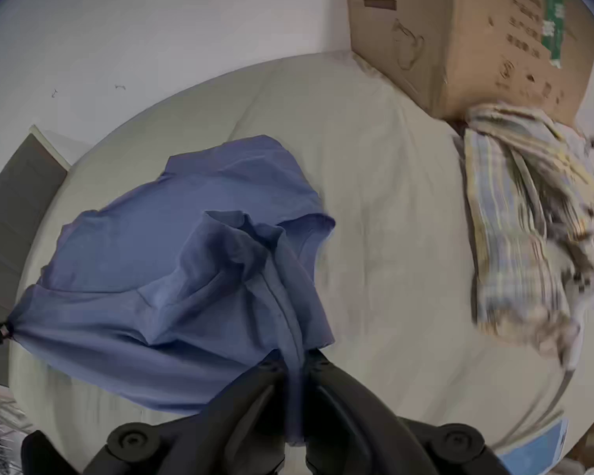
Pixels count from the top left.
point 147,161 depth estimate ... 41.6 centimeters
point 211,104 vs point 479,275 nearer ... point 479,275
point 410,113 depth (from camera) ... 33.9 centimeters
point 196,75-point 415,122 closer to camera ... point 415,122
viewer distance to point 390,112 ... 34.5 centimeters
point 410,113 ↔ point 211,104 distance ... 47.8 centimeters
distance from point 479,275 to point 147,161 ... 61.2 centimeters
